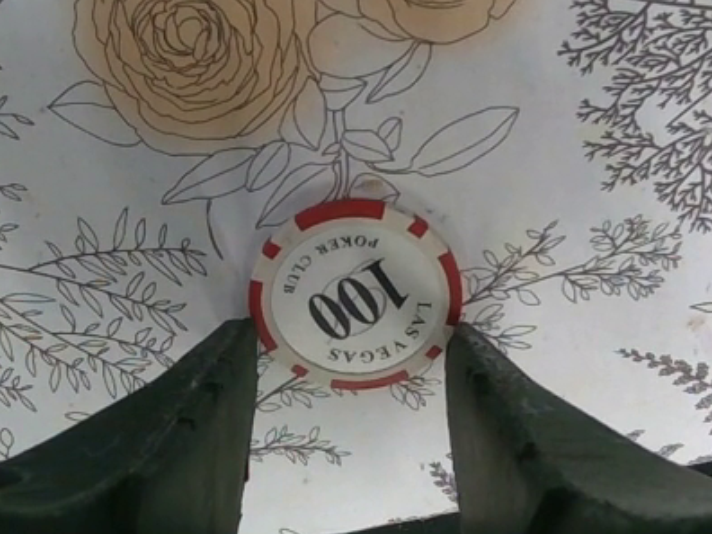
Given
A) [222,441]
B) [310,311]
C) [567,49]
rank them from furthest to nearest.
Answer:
[310,311] > [567,49] > [222,441]

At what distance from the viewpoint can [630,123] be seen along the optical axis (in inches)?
5.23

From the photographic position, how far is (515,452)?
8.5cm

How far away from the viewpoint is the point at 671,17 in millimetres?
125

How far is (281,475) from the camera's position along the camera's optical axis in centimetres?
16.9

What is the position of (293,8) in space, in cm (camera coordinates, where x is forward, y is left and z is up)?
(12.4, 1.0, 4.2)

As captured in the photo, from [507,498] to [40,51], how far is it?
0.333 feet

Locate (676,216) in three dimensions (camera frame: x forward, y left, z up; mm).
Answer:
(141, -59, 9)

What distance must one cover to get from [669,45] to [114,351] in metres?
0.12

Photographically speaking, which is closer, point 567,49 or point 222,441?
point 222,441

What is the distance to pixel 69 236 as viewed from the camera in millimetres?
142

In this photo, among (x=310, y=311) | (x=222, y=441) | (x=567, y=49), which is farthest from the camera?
(x=310, y=311)

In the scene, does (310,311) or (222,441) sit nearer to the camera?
(222,441)

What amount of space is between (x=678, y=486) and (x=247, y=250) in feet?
0.30

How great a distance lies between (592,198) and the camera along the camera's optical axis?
139mm

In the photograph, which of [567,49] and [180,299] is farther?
[180,299]

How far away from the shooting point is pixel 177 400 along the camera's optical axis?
0.331ft

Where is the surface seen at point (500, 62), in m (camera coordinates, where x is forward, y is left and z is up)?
(0.128, -0.024, 0.034)

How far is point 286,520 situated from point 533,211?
0.09 metres

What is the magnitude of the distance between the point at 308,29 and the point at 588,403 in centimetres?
9.4

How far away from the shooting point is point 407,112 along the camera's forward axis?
0.13m

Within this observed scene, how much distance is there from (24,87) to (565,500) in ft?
0.36

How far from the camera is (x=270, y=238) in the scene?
142mm
